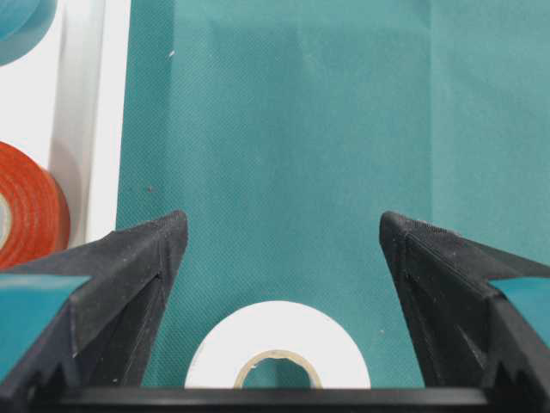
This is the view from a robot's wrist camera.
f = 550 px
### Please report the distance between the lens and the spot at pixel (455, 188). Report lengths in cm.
Roughly 26.0 centimeters.

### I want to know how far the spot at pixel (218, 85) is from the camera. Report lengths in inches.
About 10.4 inches from the camera.

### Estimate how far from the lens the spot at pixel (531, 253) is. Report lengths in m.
I'd say 0.255 meters.

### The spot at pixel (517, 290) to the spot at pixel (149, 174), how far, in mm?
My estimate is 188 millimeters.

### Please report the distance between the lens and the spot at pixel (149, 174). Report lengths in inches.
About 9.9 inches from the camera.

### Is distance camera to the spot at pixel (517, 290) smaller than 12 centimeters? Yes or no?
yes

